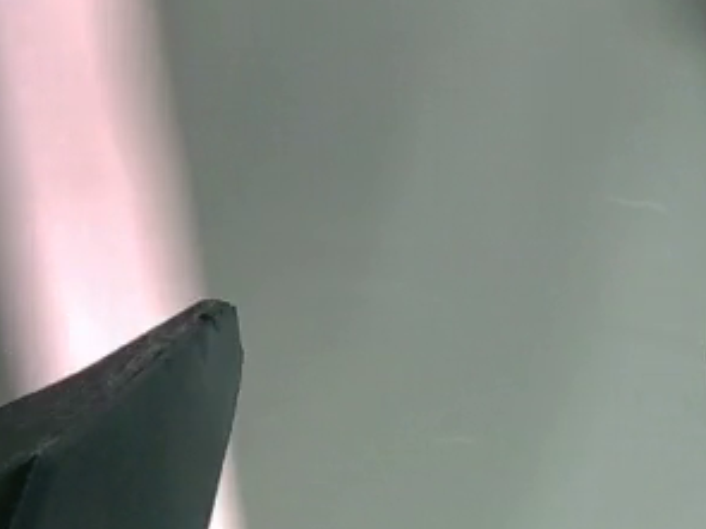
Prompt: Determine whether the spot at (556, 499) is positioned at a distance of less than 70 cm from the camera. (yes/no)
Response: Yes.

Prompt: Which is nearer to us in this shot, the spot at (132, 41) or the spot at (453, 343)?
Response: The spot at (132, 41) is closer to the camera.

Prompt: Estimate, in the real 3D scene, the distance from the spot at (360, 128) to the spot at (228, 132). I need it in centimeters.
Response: That's roughly 3.5 cm.

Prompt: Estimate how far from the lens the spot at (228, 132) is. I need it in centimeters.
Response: I'd estimate 23.0 cm.

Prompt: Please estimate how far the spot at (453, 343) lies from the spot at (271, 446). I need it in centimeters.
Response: Around 5.9 cm.

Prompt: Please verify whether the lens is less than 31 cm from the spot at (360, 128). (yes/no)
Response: Yes.

